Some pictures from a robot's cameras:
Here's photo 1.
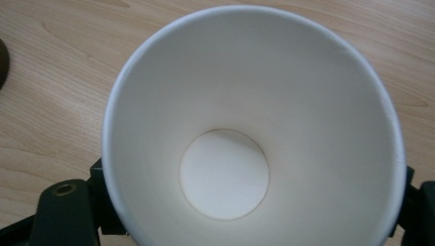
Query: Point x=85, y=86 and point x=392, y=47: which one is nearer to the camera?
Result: Point x=85, y=86.
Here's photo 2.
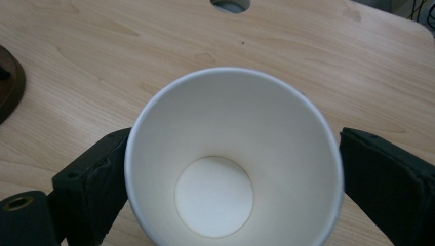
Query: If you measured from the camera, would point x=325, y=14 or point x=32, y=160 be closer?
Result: Point x=32, y=160.
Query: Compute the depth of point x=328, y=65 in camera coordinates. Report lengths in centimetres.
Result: 23.1 cm.
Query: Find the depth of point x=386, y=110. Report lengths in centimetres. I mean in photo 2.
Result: 21.1 cm.
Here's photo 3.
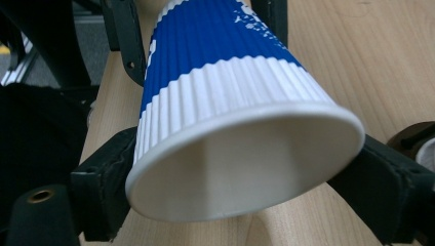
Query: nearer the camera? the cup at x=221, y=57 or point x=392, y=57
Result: The cup at x=221, y=57.
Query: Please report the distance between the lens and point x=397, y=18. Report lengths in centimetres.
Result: 25.8 cm.
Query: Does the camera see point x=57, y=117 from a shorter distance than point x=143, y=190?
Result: No.
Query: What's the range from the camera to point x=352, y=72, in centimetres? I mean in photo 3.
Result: 21.8 cm.
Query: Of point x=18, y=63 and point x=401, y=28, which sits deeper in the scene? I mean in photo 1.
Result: Point x=401, y=28.
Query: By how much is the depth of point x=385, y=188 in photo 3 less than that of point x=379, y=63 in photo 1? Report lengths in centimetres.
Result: 13.3 cm.
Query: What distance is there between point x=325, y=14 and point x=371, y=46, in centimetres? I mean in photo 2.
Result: 6.5 cm.
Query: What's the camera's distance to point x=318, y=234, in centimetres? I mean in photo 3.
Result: 14.8 cm.
